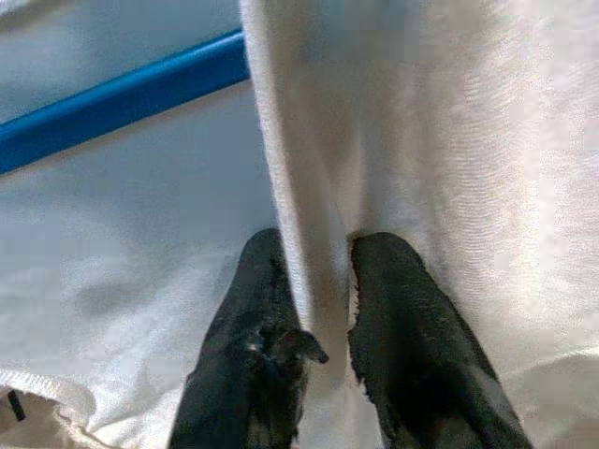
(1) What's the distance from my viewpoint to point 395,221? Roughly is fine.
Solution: 9 centimeters
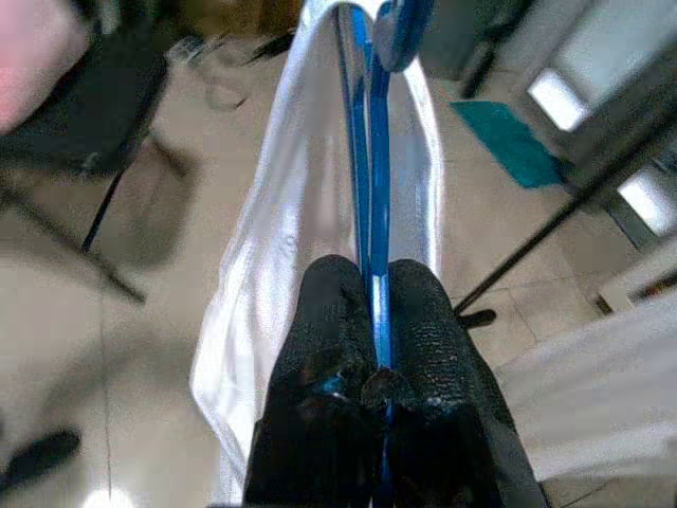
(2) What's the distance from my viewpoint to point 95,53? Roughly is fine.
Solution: 85 centimeters
